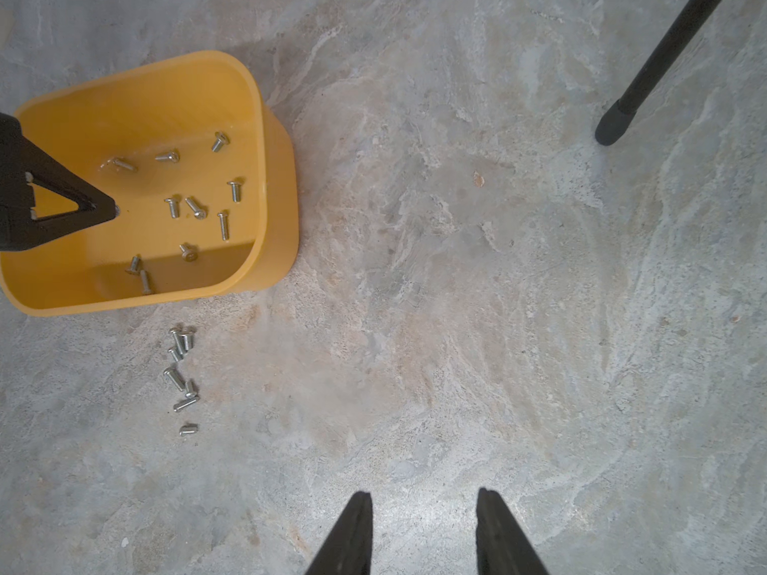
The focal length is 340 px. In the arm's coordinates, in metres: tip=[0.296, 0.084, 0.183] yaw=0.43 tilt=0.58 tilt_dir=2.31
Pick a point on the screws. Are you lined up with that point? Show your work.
Screws: at (195, 206)
Where the gripper would land: (470, 402)
Gap right in the picture ≈ -0.250 m
Gap up in the picture ≈ 0.159 m
Picture right, in the arm's axes = (cos(yaw), sin(yaw)) = (cos(0.43), sin(0.43)) = (0.909, 0.417)
Picture up, in the arm's axes = (-sin(yaw), cos(yaw)) = (-0.417, 0.909)
Move = gap right * picture right + gap up * picture up = -0.250 * (0.909, 0.417) + 0.159 * (-0.417, 0.909) = (-0.294, 0.040) m
Goal = tip + move = (0.296, 0.084) + (-0.294, 0.040) = (0.002, 0.124) m
Distance to move = sqrt((-0.294)^2 + 0.040^2) = 0.297 m
Lined up (within 0.02 m)? 0.297 >= 0.02, so no
